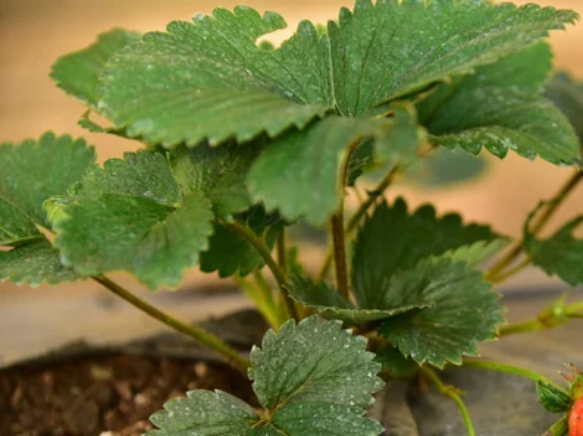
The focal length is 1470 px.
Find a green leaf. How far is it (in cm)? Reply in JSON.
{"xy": [213, 80], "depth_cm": 43.5}
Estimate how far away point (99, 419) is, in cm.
51.9
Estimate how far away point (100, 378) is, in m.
0.541
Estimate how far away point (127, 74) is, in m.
0.430
